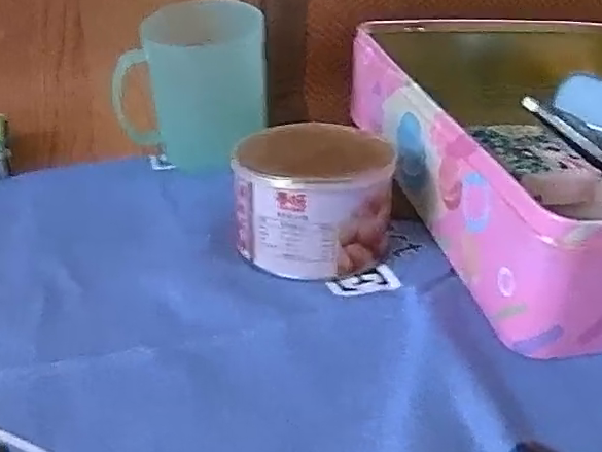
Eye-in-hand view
[request] From the camera's own point of view, is the green mug toward its right or left?
[reply] left
[request] If this photo were mirrored left to right, would the green mug end up on the right half?
[reply] yes
